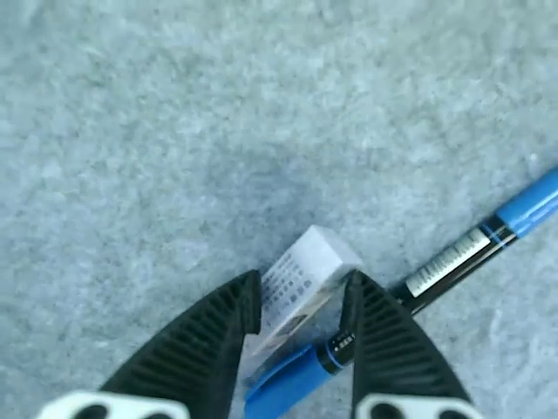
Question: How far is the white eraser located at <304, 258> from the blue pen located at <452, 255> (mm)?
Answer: roughly 46 mm

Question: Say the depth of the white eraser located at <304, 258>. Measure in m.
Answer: roughly 0.117 m

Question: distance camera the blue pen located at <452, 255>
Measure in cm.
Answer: roughly 12.2 cm

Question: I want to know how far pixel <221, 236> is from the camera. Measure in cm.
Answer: roughly 12.6 cm

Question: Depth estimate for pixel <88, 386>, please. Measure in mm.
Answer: roughly 154 mm

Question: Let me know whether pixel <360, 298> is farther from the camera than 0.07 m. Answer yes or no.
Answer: yes

